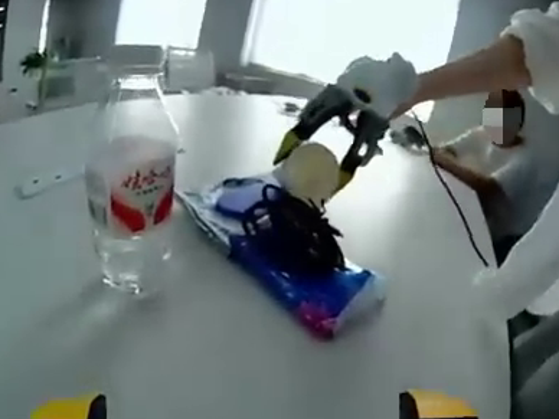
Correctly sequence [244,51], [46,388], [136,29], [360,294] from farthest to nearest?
[136,29] > [244,51] > [360,294] > [46,388]

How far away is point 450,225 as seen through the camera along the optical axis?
537mm

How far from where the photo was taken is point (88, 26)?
11.993 feet

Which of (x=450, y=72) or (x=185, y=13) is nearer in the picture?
(x=450, y=72)

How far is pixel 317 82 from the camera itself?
246.2 cm

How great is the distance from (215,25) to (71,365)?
3208 mm

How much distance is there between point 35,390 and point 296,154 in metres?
0.329

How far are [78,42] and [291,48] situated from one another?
156.44 inches

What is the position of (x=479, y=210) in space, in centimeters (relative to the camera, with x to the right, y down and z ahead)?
(56.5, -2.5, 73.7)

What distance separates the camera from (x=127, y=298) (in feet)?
0.661

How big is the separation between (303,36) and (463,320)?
2730 mm

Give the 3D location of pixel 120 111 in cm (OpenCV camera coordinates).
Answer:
(-8.4, -5.7, 14.6)

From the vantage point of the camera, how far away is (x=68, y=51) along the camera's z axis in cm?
404.3

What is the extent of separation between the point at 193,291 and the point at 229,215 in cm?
12.1

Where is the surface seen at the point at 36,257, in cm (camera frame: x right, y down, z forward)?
(-21.7, 3.2, 21.0)

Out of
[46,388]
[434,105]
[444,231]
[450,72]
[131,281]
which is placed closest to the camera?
[46,388]

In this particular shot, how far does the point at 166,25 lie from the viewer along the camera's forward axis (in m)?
3.065

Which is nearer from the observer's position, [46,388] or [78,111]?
[46,388]

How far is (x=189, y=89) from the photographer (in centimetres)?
202.2

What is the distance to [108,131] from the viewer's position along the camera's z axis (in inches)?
5.77

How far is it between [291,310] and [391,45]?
2.484 m

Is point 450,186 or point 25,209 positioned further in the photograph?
point 450,186

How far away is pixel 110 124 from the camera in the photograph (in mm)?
146
